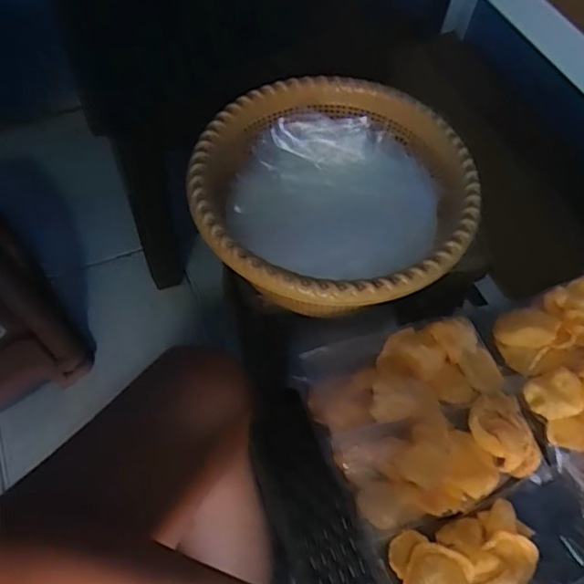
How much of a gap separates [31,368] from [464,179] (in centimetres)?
71.5

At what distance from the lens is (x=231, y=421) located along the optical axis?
0.499 m

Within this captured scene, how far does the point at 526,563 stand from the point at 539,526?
0.115 feet

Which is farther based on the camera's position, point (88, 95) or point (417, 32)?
point (417, 32)

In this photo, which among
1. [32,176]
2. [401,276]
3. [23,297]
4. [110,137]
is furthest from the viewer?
[32,176]

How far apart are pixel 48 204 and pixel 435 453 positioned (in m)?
1.230

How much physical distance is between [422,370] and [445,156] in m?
0.208

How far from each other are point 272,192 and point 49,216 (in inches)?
39.96

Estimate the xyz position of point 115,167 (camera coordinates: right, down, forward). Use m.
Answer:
(-0.387, -0.273, 1.238)

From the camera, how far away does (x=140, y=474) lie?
17.87 inches

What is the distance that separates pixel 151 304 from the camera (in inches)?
43.95

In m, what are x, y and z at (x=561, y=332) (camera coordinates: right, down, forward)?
(0.255, 0.038, 0.534)

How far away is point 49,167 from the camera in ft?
4.286

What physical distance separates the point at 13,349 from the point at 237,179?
1.587 feet

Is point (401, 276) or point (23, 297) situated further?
point (23, 297)

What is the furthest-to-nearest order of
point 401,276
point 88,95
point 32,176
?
1. point 32,176
2. point 88,95
3. point 401,276

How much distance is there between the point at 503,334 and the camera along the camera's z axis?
1.815ft

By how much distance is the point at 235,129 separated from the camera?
0.562 metres

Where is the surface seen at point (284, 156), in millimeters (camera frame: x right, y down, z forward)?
(-8, -146, 610)

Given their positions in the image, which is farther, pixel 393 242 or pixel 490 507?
pixel 393 242

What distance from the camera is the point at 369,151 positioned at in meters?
0.604

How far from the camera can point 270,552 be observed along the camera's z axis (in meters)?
0.588

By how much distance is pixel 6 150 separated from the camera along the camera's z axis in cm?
129.7
